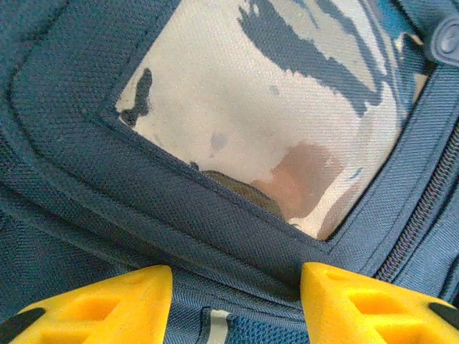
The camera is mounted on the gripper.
**Still short of the zipper at (437,184) after the jaws advance 0.01 m straight ahead?**
yes

**Side offset from my fingertips to the zipper at (437,184)?**
right by 0.082 m

**The gripper needs to line up with the pale grey reflective strip at (219,325); what side-to-side move does that take?**
left by 0.005 m

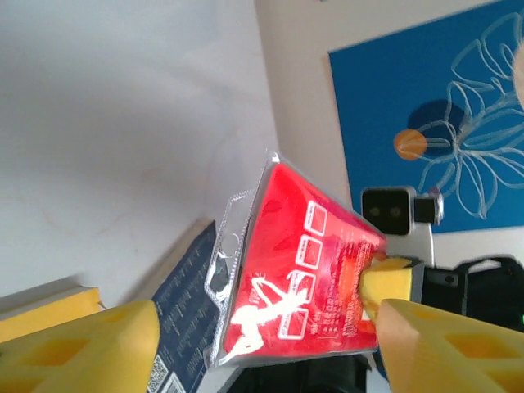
**Still short of the red packet at (295,306) after the jaws advance 0.02 m straight ahead?**
yes

**Side offset from my fingertips to the red packet at (295,306)?**
right by 0.013 m

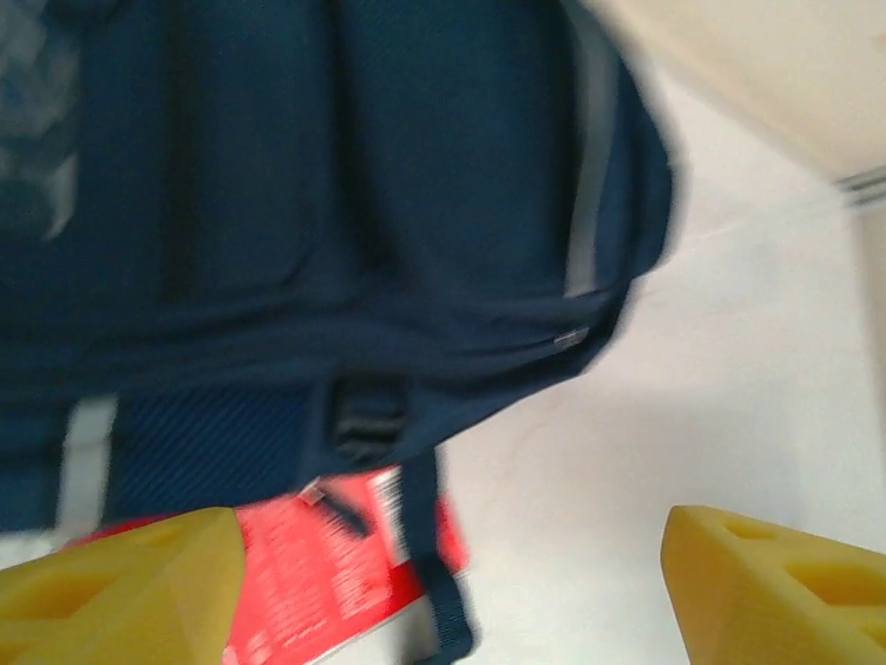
**Still short of the navy strap at (420,478) after the jaws advance 0.23 m straight ahead?**
no

**Side offset from my fingertips to the navy strap at (420,478)?**
left by 0.014 m

